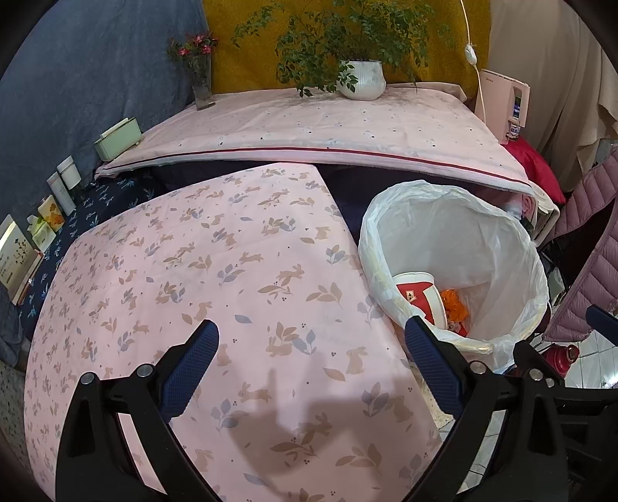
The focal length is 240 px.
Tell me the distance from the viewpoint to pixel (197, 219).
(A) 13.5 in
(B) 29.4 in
A
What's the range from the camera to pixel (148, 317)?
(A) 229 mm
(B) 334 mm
A
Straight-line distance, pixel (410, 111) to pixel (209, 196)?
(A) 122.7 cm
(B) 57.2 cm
B
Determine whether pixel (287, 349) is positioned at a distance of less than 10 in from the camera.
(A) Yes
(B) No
A
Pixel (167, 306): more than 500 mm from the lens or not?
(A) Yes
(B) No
B
